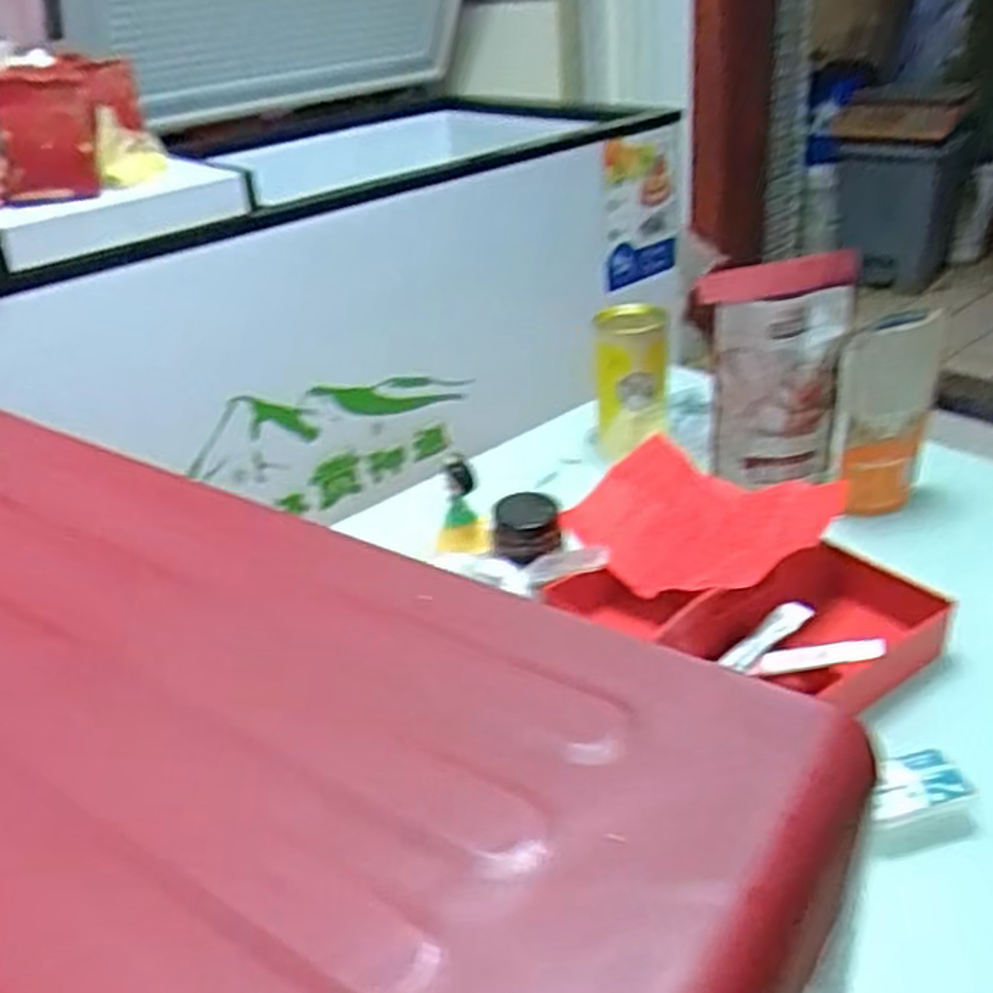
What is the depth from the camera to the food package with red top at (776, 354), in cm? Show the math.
Edges: (774, 261), (773, 484)
Real size across the line of sight ≈ 24.1 cm
Apparent size = sqrt((774 - 773)^2 + (484 - 261)^2) = 223 px
Focal length ≈ 980 px
Distance from the camera = focal length * real size / apparent size = 980 * 24.1 / 223 = 105.9 cm
